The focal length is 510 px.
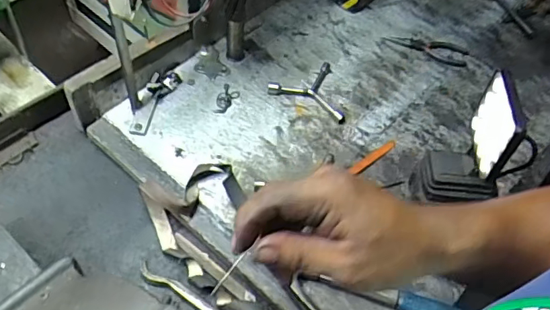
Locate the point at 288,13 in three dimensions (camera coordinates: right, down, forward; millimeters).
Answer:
(27, -278, 1009)

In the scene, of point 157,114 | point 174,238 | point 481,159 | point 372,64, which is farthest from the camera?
point 372,64

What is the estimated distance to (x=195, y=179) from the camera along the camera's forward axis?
75.9cm

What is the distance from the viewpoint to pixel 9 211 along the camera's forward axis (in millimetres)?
744

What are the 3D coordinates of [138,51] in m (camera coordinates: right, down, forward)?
(-0.220, -0.166, 0.822)

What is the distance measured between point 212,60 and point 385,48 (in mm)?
326

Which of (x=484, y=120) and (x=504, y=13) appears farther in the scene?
(x=504, y=13)

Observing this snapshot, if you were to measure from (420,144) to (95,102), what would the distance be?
1.716 ft

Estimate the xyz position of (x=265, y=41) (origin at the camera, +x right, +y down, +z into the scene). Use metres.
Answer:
(-0.017, -0.212, 0.957)

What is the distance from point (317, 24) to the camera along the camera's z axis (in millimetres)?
1000

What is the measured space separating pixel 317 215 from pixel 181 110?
1.818 ft

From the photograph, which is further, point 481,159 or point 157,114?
point 157,114

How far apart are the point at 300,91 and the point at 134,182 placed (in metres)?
0.316

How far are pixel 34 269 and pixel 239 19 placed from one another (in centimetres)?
50.8

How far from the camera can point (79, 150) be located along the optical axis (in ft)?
2.745

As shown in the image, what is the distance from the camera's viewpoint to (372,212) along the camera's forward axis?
1.068 feet

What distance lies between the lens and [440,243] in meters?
0.349

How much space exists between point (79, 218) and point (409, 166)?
503 millimetres

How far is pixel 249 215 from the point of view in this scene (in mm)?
328

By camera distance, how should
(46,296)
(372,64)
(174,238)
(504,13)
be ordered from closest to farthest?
(46,296), (174,238), (372,64), (504,13)

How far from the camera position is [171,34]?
0.850 metres

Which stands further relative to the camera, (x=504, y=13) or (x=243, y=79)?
(x=504, y=13)

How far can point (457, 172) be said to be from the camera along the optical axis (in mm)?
677
